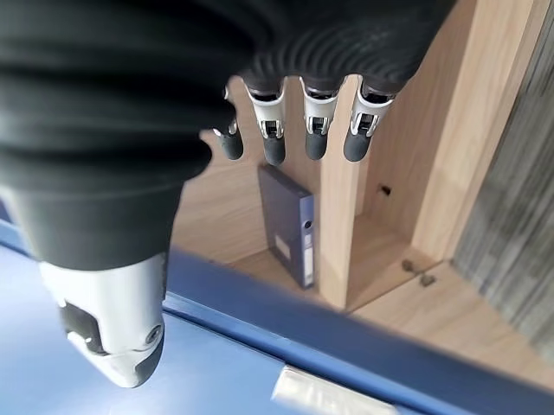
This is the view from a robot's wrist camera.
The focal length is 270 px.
depth of pixel x=344, y=367
Answer: Approximately 13.3 centimeters
Tell me the distance from the camera to pixel x=429, y=265.
Answer: Approximately 81.4 centimeters
Farther one, pixel x=515, y=399 or pixel x=508, y=33?
Answer: Pixel x=508, y=33
Quick one: depth of pixel x=415, y=368?
Answer: Approximately 13.3 centimeters
How far is pixel x=515, y=399 away from pixel x=415, y=368?
Answer: Approximately 4.7 centimeters
